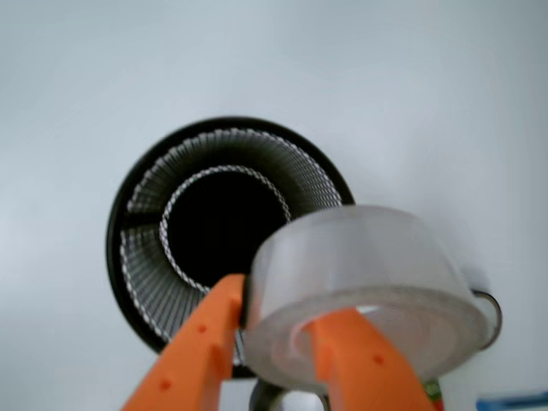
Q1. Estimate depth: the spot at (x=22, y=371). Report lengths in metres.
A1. 0.175 m.

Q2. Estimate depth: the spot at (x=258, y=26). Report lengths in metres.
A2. 0.208 m.

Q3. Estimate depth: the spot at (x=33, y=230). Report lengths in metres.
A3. 0.179 m.

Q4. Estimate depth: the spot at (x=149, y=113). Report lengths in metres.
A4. 0.193 m.

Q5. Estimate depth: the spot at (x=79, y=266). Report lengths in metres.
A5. 0.184 m.

